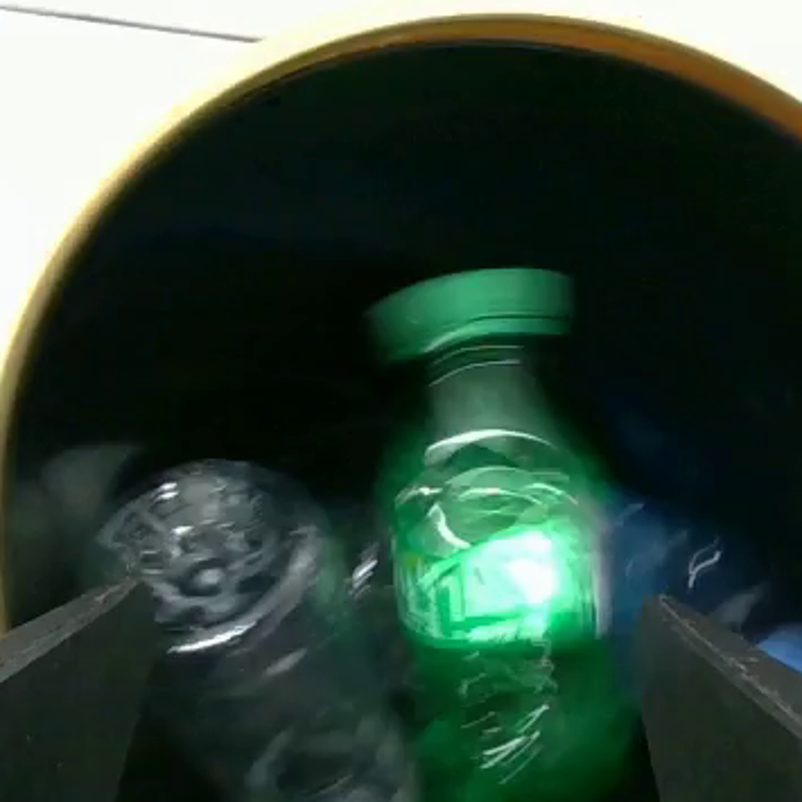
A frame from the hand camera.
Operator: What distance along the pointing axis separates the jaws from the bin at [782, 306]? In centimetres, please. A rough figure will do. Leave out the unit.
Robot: 12
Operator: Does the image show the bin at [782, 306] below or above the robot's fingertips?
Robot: Above.
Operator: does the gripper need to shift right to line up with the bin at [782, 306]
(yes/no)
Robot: Yes.
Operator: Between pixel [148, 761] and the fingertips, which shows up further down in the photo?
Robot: Pixel [148, 761].
